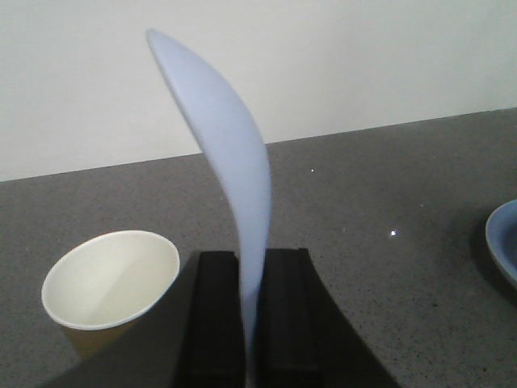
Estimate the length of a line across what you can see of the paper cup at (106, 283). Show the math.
Actual size ≈ 8.9 cm
Edge pixels: (56, 322), (166, 238)
Apparent size = √((166 - 56)² + (322 - 238)²) = 138 px
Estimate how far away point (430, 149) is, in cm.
67.2
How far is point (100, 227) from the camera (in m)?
0.53
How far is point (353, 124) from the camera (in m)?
0.74
